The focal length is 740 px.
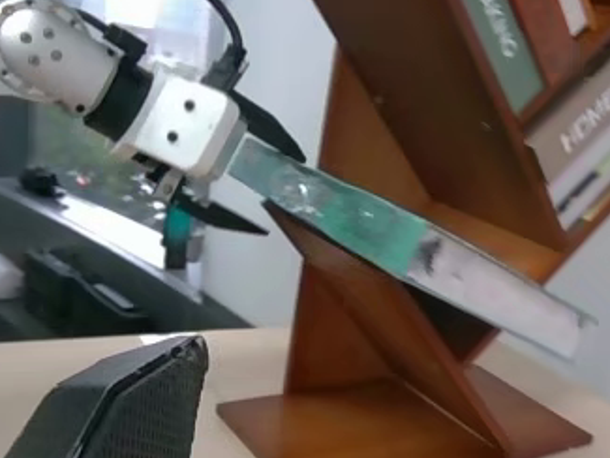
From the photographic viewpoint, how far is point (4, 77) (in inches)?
16.17

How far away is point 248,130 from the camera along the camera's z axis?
41.9 cm

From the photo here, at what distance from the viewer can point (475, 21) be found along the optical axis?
0.43 metres

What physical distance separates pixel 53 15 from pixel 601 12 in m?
0.36

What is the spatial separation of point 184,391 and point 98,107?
1.140 ft

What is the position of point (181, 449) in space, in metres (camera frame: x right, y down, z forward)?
(-0.016, 0.028, 0.095)

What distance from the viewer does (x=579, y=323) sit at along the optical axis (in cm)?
42.2

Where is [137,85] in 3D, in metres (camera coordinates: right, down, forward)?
(-0.089, -0.077, 0.419)

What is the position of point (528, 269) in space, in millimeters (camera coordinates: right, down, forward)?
(163, 29, 521)

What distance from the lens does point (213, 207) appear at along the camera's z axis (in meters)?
0.45

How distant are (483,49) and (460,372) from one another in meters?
0.22

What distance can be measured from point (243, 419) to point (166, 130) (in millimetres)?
255

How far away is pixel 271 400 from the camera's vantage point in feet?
1.97

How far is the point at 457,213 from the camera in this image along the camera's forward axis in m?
0.61

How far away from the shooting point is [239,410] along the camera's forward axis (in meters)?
0.58

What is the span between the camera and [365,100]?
23.30 inches

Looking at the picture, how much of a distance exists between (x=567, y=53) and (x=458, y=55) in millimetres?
86

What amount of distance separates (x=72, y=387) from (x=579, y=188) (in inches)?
19.33
